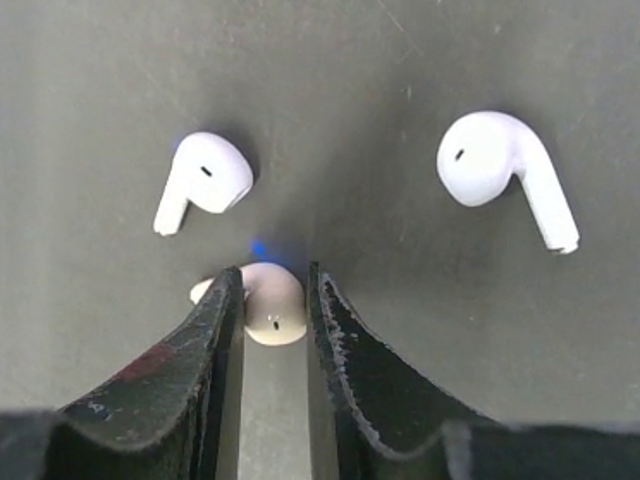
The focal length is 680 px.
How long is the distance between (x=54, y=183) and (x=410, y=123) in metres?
0.098

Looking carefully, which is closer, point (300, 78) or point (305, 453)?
point (300, 78)

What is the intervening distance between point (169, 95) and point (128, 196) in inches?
1.17

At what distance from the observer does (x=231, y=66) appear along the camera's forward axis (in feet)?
0.480

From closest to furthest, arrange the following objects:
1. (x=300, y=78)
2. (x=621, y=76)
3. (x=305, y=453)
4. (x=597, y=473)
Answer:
(x=597, y=473), (x=621, y=76), (x=300, y=78), (x=305, y=453)

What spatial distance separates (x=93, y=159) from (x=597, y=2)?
0.120 m

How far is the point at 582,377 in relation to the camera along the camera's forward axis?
0.454 feet

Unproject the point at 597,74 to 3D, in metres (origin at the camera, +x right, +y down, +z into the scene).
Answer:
(0.050, -0.030, 0.120)

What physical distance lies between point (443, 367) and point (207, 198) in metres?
0.063

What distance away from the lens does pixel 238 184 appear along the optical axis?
0.479 feet

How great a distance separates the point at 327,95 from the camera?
140 millimetres

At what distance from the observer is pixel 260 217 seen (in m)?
0.155

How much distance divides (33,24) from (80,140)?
3.1cm

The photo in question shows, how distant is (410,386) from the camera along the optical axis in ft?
0.284

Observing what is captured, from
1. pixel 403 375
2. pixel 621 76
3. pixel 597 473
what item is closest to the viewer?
pixel 597 473

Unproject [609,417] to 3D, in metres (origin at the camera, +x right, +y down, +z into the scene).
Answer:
(0.058, 0.035, 0.139)

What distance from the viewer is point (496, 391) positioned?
0.480 feet

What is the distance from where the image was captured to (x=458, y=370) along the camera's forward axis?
148 mm

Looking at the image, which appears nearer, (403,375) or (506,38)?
(403,375)

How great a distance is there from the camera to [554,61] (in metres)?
0.122

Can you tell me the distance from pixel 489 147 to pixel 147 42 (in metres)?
0.082

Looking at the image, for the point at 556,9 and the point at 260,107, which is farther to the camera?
the point at 260,107

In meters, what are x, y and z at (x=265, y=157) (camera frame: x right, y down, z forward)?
(-0.012, -0.019, 0.150)
